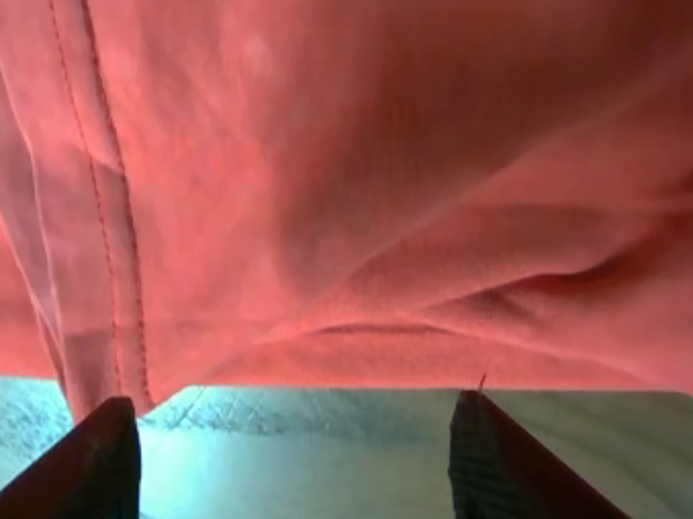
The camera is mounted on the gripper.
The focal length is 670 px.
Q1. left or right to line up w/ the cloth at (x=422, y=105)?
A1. right

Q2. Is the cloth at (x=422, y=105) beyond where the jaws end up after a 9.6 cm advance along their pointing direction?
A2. no

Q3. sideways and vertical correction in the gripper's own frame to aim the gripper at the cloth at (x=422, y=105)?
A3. 2.7 cm right / 3.3 cm up

